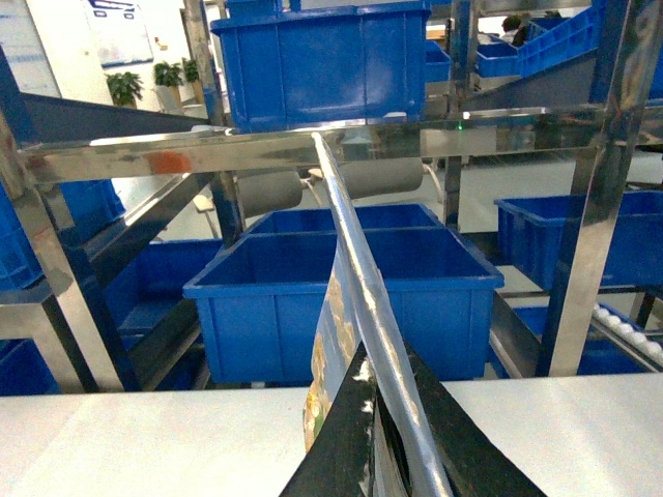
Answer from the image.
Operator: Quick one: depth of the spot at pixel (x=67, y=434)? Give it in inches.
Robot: The spot at pixel (x=67, y=434) sits about 20.9in away.
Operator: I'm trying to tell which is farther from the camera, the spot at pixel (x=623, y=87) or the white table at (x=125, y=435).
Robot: I think the white table at (x=125, y=435).
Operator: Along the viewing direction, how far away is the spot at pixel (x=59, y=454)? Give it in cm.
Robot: Estimated at 50.9cm.
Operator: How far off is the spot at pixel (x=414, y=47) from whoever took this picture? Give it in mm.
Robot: Estimated at 659mm.
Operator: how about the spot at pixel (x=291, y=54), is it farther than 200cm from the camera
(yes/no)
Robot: no
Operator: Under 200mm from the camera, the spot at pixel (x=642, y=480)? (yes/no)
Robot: no
